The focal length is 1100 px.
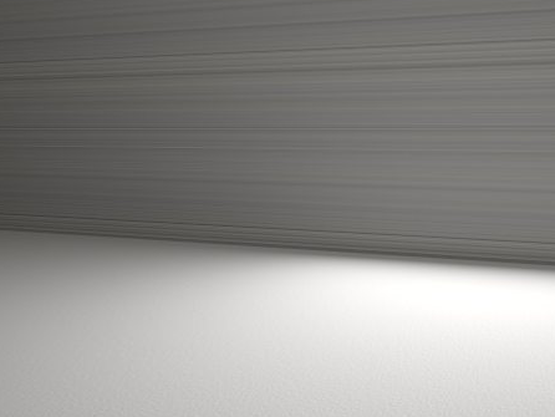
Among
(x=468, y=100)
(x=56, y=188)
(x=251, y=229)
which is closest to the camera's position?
(x=468, y=100)

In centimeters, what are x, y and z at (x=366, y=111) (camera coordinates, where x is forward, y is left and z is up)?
(510, -41, 45)

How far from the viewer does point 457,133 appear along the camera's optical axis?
4921 millimetres

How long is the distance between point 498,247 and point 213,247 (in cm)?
143

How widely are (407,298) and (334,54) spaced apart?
4.20 ft

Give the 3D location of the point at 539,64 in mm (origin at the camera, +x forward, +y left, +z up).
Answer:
(4687, -1108, 612)

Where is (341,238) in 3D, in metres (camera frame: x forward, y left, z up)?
(5.29, -0.30, -0.13)

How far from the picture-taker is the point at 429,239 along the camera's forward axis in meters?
5.09

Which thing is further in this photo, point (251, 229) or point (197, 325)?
point (251, 229)

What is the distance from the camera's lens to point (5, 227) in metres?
6.31

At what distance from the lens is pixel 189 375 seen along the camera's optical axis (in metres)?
3.69

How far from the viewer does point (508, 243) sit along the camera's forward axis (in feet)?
16.1

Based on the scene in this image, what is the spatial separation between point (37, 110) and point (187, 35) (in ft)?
3.56

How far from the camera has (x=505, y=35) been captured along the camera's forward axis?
473 cm

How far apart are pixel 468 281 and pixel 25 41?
2.83 meters

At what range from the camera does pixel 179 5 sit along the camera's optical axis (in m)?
5.47

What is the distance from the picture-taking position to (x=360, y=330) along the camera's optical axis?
4076 mm

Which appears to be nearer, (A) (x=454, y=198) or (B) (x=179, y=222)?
(A) (x=454, y=198)

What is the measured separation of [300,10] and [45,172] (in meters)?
1.84

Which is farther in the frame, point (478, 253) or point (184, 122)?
point (184, 122)

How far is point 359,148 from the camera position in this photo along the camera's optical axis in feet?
16.9

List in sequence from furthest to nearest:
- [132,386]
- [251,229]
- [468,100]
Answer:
1. [251,229]
2. [468,100]
3. [132,386]

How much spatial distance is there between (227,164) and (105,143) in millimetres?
760
